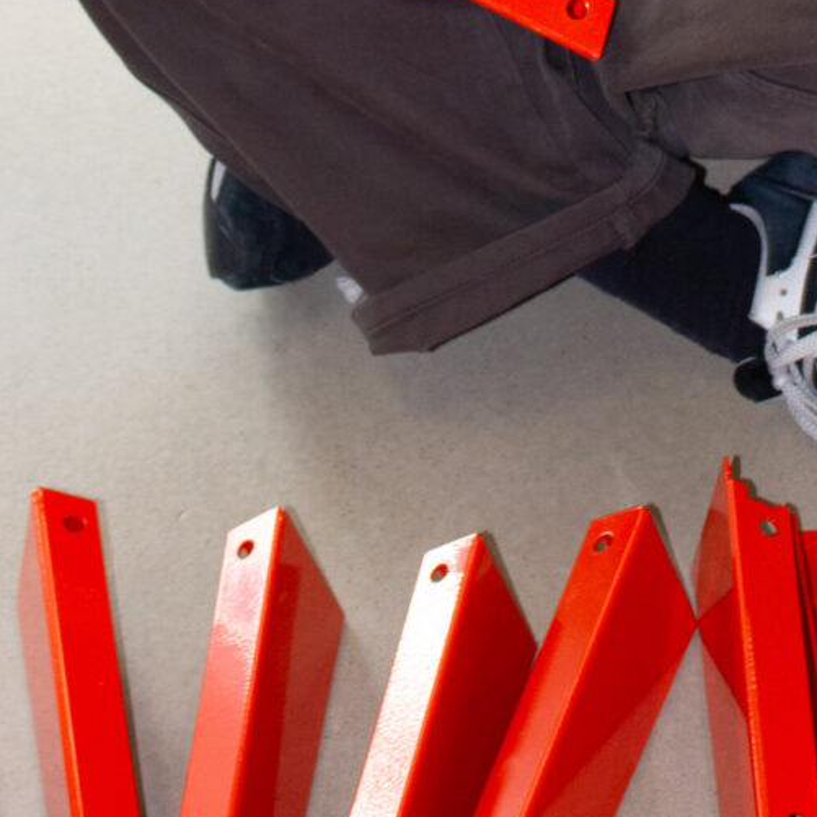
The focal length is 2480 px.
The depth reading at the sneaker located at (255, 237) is 1.48 m.
